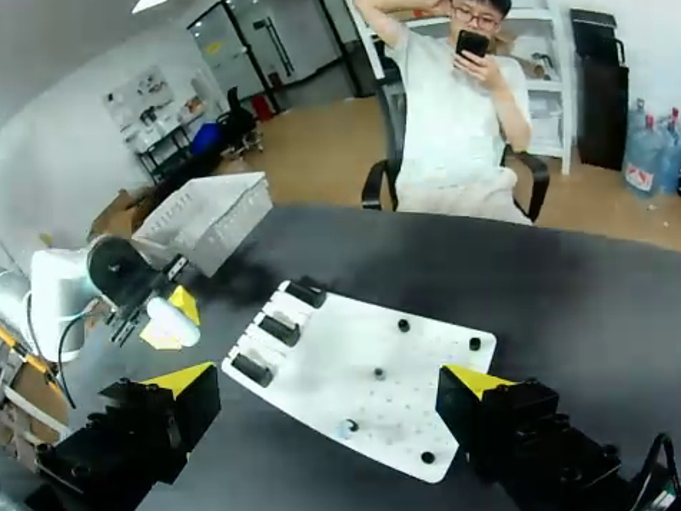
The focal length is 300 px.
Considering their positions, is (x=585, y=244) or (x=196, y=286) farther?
(x=196, y=286)

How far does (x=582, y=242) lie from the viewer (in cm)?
30.9

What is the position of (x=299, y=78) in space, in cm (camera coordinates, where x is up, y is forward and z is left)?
(267.0, 396.8, 60.4)

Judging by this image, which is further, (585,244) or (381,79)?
(381,79)

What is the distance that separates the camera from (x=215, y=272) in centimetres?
53.6

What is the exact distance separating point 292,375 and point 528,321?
0.269 metres

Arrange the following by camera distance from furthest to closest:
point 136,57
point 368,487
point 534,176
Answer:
point 136,57
point 534,176
point 368,487

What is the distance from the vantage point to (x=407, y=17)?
121.1 centimetres

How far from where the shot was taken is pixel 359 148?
2.483 meters

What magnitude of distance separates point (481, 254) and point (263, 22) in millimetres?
4732

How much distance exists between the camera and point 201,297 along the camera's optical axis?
0.499 meters

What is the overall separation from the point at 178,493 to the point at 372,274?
39.2 centimetres

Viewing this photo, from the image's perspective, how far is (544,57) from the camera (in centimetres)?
124.3

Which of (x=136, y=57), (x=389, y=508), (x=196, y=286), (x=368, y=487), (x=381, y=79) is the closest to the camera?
(x=389, y=508)

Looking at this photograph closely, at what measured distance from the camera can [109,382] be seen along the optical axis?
415 mm

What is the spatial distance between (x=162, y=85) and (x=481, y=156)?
4787 mm

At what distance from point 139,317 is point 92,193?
424.2cm

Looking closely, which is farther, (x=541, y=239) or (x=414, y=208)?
(x=414, y=208)

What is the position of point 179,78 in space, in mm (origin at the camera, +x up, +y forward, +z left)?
(2871, 3746, 2562)

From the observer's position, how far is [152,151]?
3.384 meters

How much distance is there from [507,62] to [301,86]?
401.5cm

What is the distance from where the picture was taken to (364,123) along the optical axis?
2.903 m

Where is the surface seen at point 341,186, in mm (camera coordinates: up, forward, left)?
(485, 2107, -5)
